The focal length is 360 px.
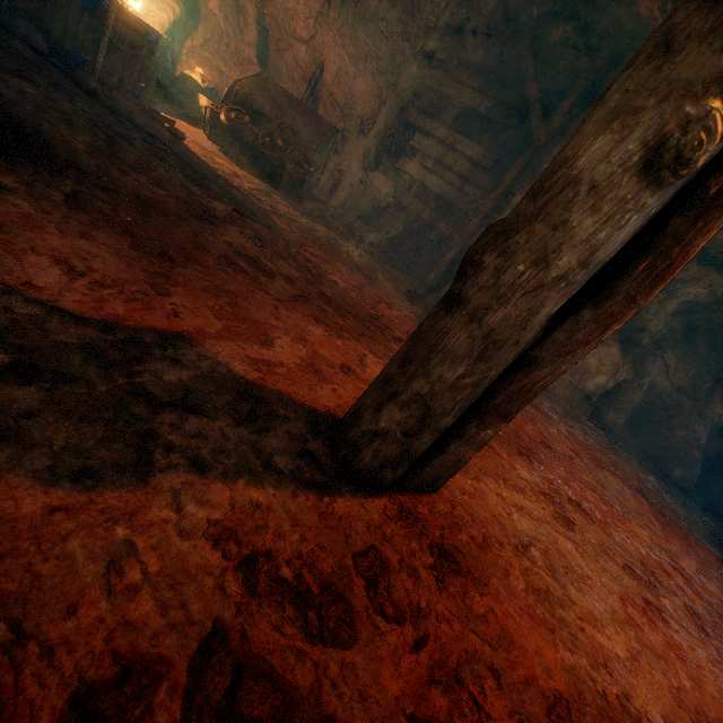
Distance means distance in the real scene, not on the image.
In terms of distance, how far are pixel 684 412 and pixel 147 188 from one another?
9.13 m

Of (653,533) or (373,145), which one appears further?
(373,145)

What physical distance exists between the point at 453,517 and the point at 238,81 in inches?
251

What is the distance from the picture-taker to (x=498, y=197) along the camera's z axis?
6277 millimetres

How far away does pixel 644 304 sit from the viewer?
1.21m

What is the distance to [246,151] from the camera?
17.7 feet

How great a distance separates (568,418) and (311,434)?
15.5ft

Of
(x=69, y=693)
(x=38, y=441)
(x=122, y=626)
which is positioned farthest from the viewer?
(x=38, y=441)

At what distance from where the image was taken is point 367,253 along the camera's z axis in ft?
17.6

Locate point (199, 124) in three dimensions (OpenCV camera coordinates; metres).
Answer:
(-2.79, -4.08, 6.23)

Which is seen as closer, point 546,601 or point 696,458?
point 546,601

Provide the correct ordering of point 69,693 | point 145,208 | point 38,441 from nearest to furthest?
point 69,693 < point 38,441 < point 145,208

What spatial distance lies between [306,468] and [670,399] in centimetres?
861

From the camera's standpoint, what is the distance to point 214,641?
0.73 metres

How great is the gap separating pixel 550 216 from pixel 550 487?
2.07 meters

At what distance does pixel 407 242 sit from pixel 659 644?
26.4 feet

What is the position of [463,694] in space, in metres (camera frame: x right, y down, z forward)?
(0.27, 0.88, 0.95)

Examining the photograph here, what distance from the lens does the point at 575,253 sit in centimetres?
102

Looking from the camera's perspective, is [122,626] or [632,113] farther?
[632,113]

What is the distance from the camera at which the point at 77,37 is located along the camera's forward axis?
3854 millimetres

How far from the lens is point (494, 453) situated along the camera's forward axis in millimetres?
2379

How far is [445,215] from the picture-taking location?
27.2 ft

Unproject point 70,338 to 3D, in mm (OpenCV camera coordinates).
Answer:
(-874, -70, 1086)
